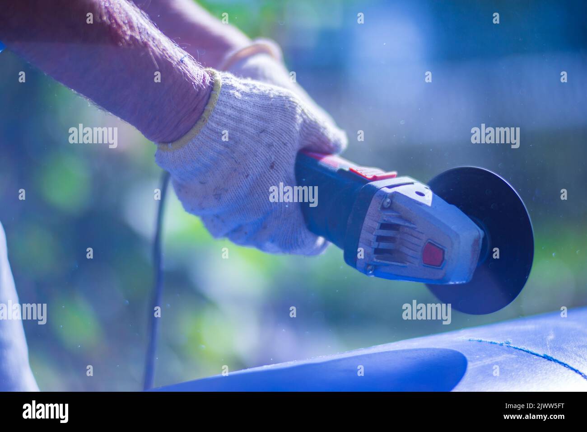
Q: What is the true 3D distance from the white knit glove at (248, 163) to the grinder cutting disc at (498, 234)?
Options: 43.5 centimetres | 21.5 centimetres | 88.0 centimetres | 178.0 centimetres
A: 21.5 centimetres
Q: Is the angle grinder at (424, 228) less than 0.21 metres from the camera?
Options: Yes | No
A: No
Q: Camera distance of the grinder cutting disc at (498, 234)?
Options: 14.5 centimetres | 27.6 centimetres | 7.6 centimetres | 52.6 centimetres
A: 52.6 centimetres
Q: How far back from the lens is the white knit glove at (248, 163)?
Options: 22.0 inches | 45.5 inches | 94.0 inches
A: 22.0 inches
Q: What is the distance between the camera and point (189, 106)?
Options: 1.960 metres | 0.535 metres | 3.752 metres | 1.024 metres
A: 0.535 metres
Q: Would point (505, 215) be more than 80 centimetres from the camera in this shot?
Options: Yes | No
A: No
